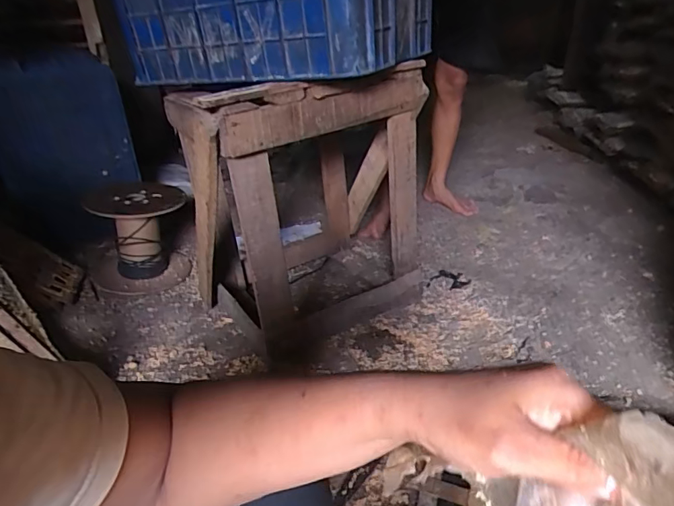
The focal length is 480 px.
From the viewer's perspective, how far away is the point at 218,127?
2.870 feet

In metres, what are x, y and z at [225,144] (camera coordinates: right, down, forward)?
(-0.209, -0.203, 0.891)

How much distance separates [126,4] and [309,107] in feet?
1.616

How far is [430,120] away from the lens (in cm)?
177.6

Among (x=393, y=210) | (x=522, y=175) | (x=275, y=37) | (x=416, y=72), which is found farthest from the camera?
(x=522, y=175)

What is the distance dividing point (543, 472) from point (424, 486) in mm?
599

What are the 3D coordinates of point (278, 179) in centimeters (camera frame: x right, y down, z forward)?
(-28.5, -35.8, 234.0)

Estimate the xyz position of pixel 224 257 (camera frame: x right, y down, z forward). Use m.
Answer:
(-0.336, 0.013, 1.425)

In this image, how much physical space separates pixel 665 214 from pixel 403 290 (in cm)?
94.3

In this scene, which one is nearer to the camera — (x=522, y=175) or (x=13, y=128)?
(x=13, y=128)

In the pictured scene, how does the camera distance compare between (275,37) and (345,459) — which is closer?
(345,459)

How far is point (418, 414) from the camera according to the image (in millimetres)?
258

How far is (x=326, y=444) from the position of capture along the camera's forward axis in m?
0.297

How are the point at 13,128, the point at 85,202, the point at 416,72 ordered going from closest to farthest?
1. the point at 416,72
2. the point at 85,202
3. the point at 13,128

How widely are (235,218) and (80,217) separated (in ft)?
1.835

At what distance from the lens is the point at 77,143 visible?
173.6 centimetres

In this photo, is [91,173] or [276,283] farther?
[91,173]

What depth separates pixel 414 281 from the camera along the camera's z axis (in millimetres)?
1266

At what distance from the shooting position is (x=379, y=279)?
1.395 metres

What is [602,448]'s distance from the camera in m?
0.199

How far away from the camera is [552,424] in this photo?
0.227m

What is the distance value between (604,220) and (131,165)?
171.6 cm

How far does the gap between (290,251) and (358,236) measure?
0.288 meters
